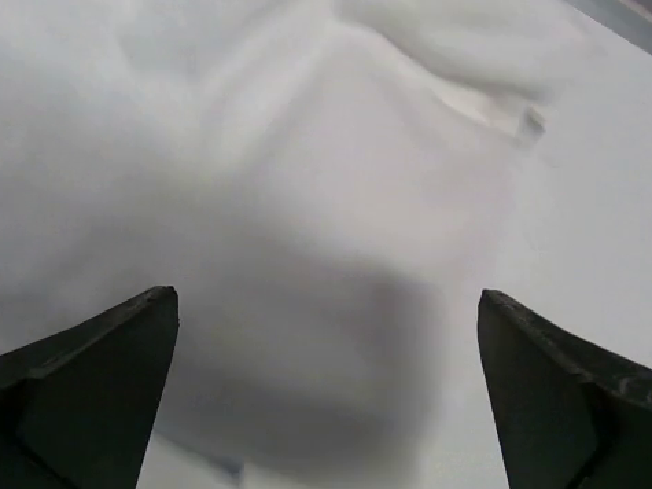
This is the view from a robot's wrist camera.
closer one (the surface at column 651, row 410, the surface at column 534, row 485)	the surface at column 651, row 410
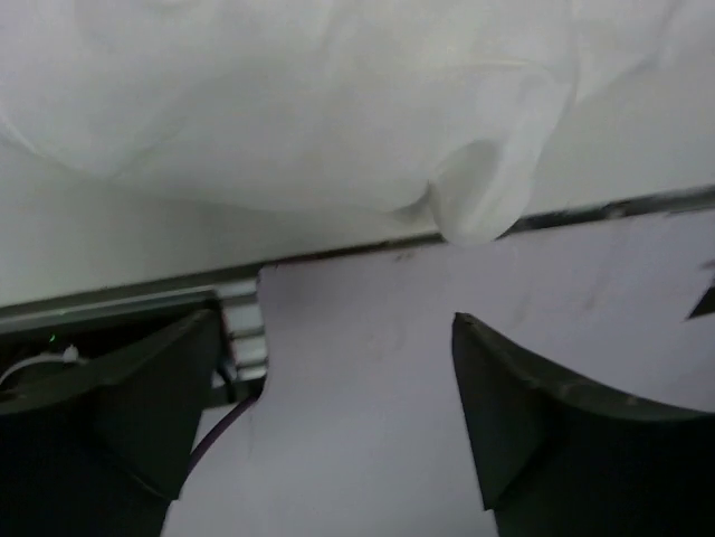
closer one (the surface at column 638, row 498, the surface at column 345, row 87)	the surface at column 638, row 498
